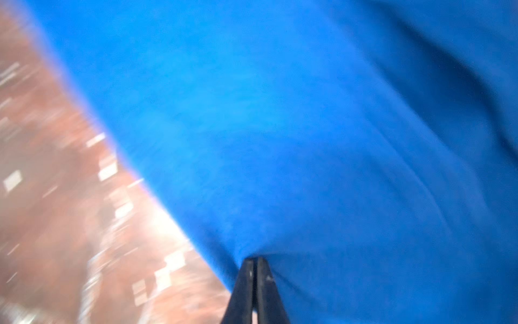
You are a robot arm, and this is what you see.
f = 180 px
Prompt: What is the forward (approach-axis) distance from the jaw tips to the blue cloth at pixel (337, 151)?
Response: 1.9 cm from the fingertips.

Prompt: Left or right: where is the blue cloth relative to the jaws?
Response: That's right.

Prompt: To aim straight at the blue cloth, how far up or down in the gripper's frame should the gripper travel?
Response: The blue cloth is 5.2 cm up.

